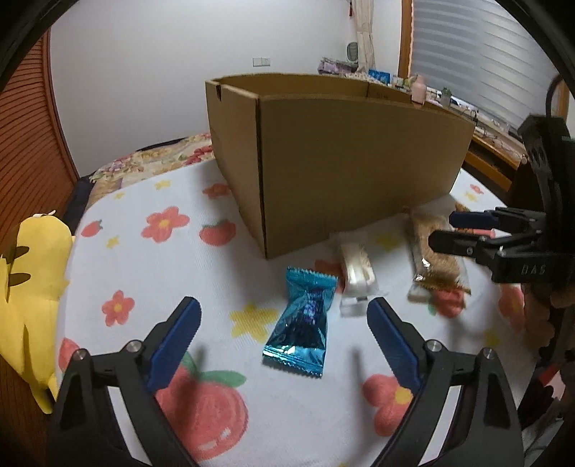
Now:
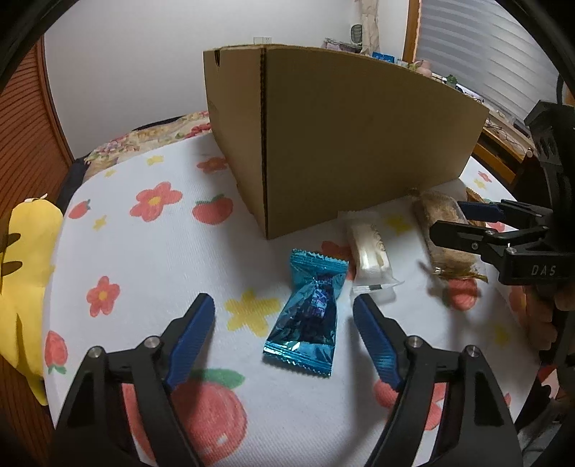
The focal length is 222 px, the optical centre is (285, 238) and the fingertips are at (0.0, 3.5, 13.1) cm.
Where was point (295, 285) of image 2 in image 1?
[290, 298]
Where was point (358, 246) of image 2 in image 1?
[346, 263]
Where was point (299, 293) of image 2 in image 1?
[294, 304]
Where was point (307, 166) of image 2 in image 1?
[299, 196]
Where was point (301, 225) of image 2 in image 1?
[296, 246]
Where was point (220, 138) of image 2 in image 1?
[222, 166]
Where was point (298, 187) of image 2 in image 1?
[291, 213]
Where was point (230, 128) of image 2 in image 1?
[232, 160]
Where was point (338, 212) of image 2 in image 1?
[330, 234]
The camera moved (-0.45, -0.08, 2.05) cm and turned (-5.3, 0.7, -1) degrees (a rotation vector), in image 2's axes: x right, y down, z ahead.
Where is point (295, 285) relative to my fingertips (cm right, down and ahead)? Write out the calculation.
Match in image 1: (290, 298)
Lens distortion: small
Corrected for the turn = (290, 298) rotated by (5.3, -0.7, 1) degrees = (286, 276)
Parallax in x = 286 − 295 = -9 px, too small to triangulate
Depth ≈ 13.1 cm
Right of the camera = (x − centre x) × depth ÷ focal length = (295 − 285) × 13.1 ÷ 222 = 0.6 cm
Down from the camera = (y − centre y) × depth ÷ focal length = (285 − 238) × 13.1 ÷ 222 = 2.8 cm
Offset = (right, down, depth) − fingertips = (0.6, 2.8, 13.1) − (0.0, 3.5, 13.1) = (0.6, -0.7, 0.0) cm
Between the fingers? yes
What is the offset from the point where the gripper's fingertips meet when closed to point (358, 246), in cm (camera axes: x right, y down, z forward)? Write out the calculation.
Match in image 1: (346, 263)
Lens distortion: small
Corrected for the turn = (346, 263) rotated by (5.3, -0.7, 1) degrees = (342, 243)
Parallax in x = 342 − 358 = -16 px
Pixels from centre = 342 − 285 = 57 px
Depth = (focal length × move right − pixels from centre × move ahead) ÷ parallax = (222 × (-0.45) − 57 × 2.05) ÷ (-16) = (-99.9 − 116.85) ÷ (-16) = -216.75 ÷ (-16) = 13.5 cm
Right of the camera ≈ 4.7 cm
Down from the camera ≈ 0.5 cm
Offset = (right, down, depth) − fingertips = (4.7, 0.5, 13.5) − (0.0, 3.5, 13.1) = (4.7, -3.0, 0.4) cm
Between the fingers? no
